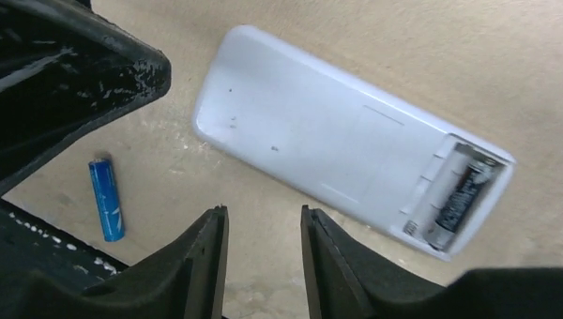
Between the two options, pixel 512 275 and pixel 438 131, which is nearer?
pixel 512 275

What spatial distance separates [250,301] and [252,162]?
0.08 metres

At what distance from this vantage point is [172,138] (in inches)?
7.90

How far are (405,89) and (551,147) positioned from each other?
0.216 feet

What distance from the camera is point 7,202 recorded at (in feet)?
0.74

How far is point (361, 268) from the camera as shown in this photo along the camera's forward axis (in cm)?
8.7

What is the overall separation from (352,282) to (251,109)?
0.351 feet

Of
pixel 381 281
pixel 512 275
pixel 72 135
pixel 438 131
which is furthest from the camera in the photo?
pixel 438 131

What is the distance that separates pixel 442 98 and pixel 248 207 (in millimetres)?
103

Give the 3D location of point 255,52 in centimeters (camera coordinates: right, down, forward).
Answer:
(-1.1, -4.4, 16.6)

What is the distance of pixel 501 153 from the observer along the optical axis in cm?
16.3

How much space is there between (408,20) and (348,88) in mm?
41

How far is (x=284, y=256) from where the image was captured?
207 millimetres

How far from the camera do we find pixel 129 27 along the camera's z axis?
0.622ft

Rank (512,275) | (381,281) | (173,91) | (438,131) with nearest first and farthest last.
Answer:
(512,275) < (381,281) < (438,131) < (173,91)

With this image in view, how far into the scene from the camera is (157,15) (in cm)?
18.6

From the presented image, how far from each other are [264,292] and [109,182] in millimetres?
97

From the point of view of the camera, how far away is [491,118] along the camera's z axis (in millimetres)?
176

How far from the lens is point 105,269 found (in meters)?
0.22

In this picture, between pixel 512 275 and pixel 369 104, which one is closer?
pixel 512 275

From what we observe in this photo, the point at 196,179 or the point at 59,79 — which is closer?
the point at 59,79

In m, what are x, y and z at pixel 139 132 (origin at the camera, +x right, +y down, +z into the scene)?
(-0.072, -0.013, 0.202)

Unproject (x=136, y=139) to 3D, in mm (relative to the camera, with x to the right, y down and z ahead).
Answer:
(-73, -10, 203)
